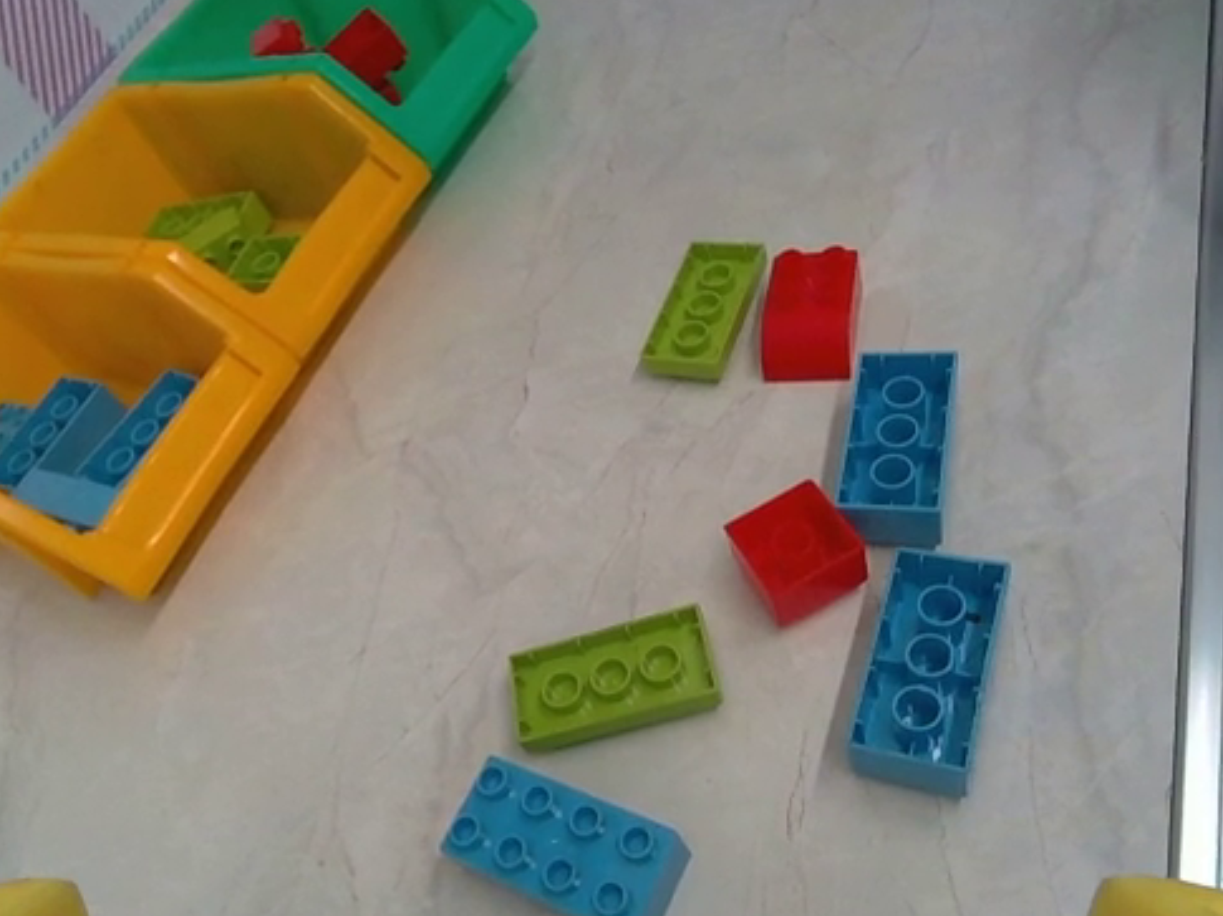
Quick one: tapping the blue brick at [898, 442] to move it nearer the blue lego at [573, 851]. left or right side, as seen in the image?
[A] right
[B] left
A
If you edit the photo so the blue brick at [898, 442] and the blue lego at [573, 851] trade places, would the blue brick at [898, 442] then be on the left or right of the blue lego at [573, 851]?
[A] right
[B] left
B
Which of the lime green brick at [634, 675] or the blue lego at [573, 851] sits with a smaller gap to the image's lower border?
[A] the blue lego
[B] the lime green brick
A
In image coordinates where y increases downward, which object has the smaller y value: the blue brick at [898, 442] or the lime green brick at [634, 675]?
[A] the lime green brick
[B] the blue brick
B
